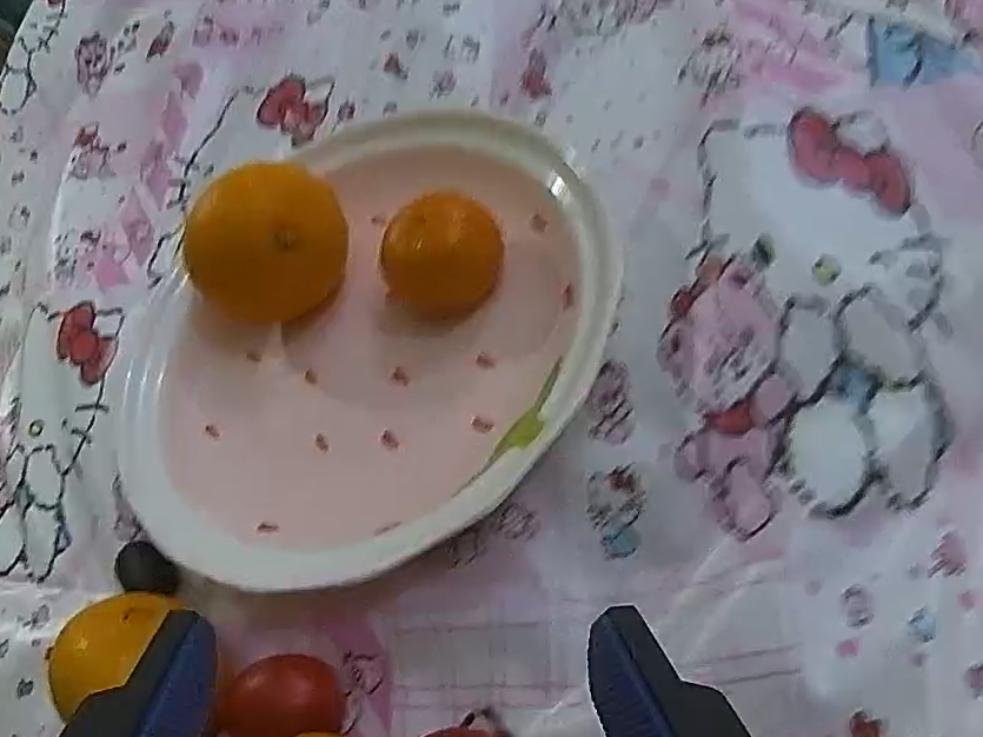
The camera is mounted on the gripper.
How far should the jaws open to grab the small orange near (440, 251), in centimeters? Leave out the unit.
4.1
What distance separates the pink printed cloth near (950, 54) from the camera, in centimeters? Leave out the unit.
17.9
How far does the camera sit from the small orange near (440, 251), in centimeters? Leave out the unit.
23.2
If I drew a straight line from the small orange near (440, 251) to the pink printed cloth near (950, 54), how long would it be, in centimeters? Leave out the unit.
20.9
